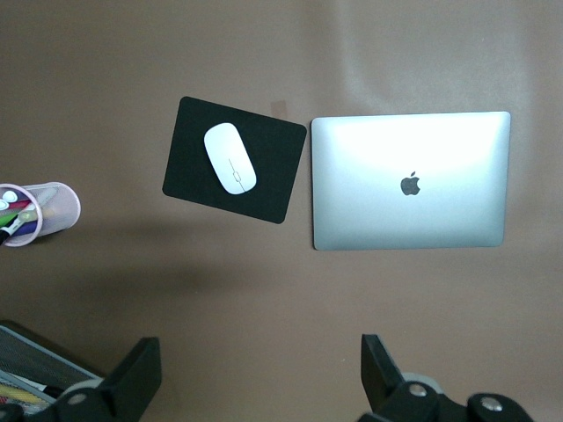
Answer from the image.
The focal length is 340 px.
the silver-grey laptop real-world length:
30.2 cm
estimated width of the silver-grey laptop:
20.9 cm
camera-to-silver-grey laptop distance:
53.4 cm
